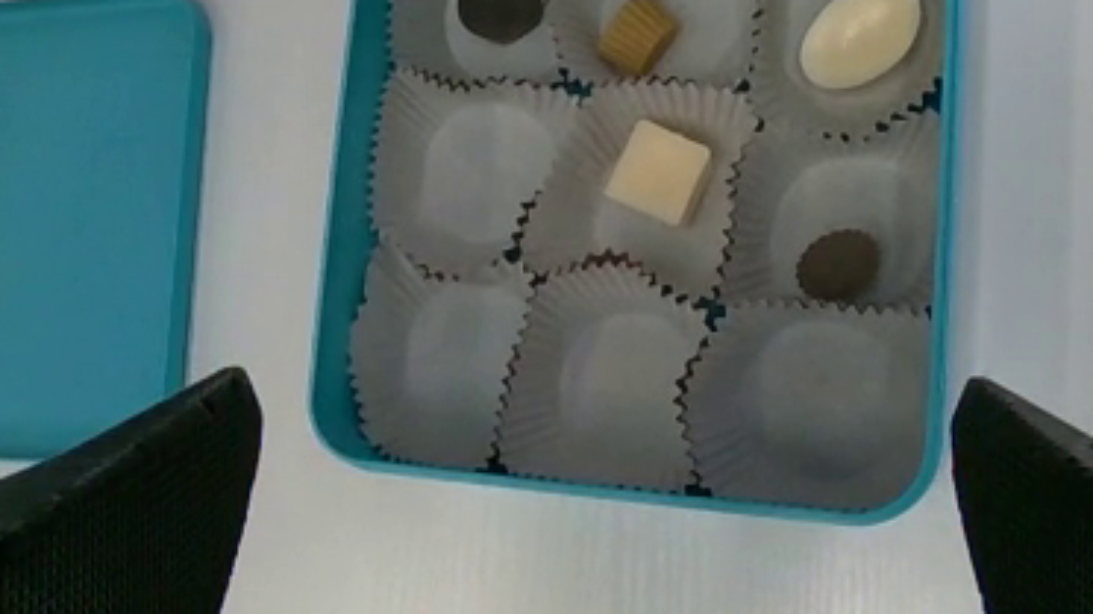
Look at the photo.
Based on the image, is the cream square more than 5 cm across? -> no
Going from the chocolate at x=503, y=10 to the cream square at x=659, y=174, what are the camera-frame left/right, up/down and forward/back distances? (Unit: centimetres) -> right 5.2, down 5.8, back 2.9
